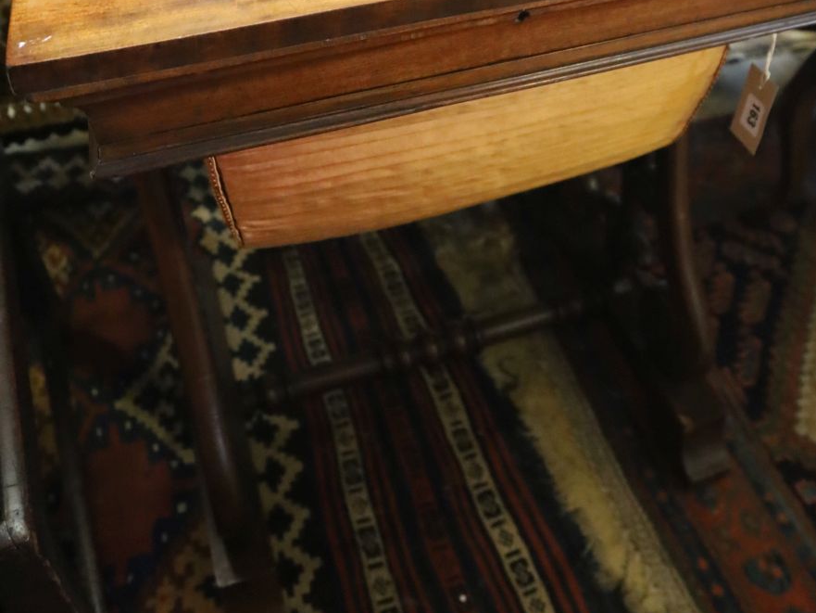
[request] Whats the length of the curved drawer front at <457, 154>
Tell me briefly.
[reply] About 0.349 m.
[request] Not the pixel distance, the real one: how far is the curved drawer front at <457, 154> from the paper price tag at <753, 108>? Tell me briefly.
[reply] About 0.222 m apart.
[request] Compute the depth of the paper price tag at <753, 108> in camera coordinates. Answer in a sentence.
[reply] The paper price tag at <753, 108> sits about 0.975 m away.
